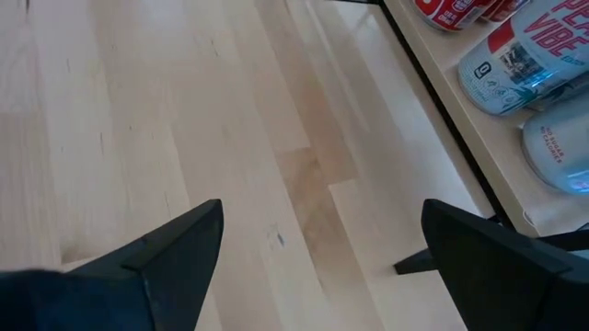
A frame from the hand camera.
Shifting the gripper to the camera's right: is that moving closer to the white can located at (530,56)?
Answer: Yes
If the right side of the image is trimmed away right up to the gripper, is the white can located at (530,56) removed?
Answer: Yes
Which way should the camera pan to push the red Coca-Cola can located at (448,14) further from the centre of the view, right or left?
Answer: Left
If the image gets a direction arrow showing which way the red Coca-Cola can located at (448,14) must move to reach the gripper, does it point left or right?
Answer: Left
